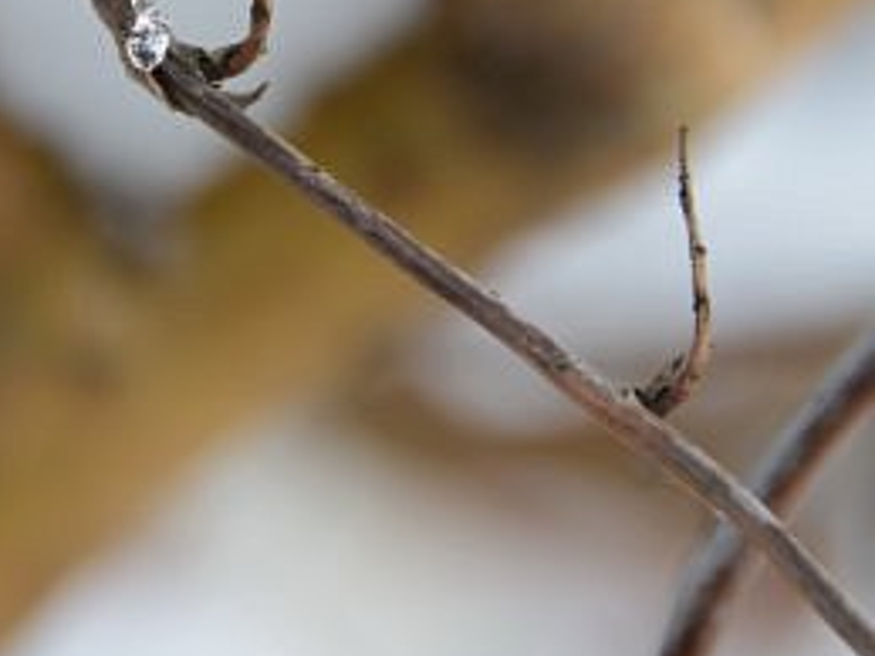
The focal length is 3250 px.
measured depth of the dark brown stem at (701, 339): 7 inches
